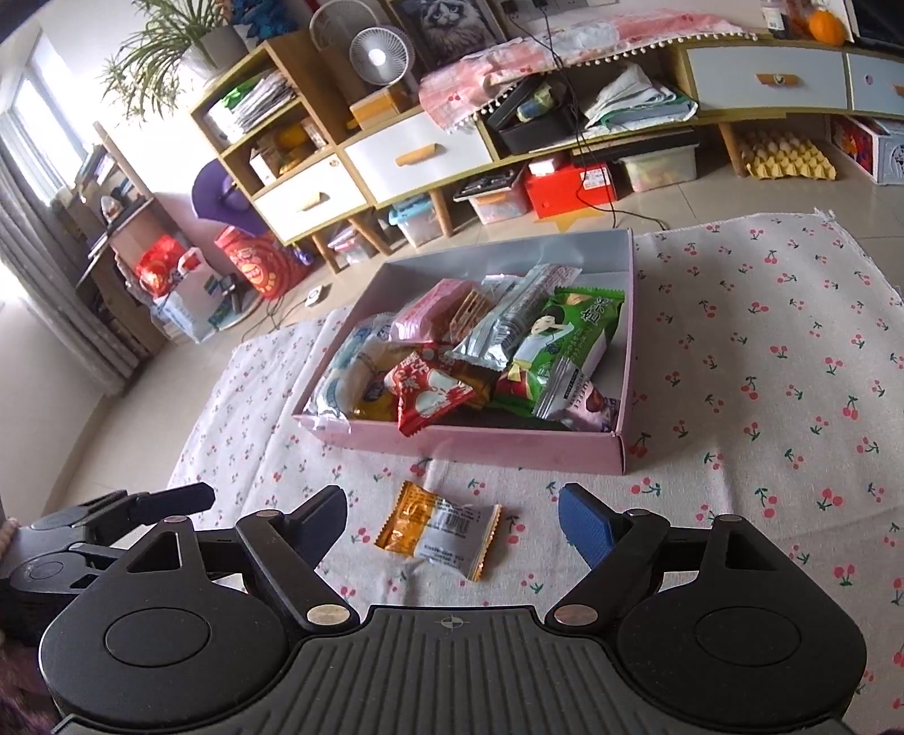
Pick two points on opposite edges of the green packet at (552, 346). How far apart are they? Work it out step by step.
Real size: about 4.9 cm
Opposite edges: (530, 332), (593, 371)
Size in pixels = sqrt((593 - 530)^2 + (371 - 332)^2) = 74 px
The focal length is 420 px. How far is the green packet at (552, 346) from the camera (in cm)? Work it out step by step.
Distance = focal length * real size / size in pixels = 420 * 4.9 / 74 = 27.8 cm
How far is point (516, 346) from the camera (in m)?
0.279
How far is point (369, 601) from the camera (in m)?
0.244
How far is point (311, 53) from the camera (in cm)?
87.0
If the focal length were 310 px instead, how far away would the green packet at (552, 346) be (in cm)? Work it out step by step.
Distance = focal length * real size / size in pixels = 310 * 4.9 / 74 = 20.5 cm
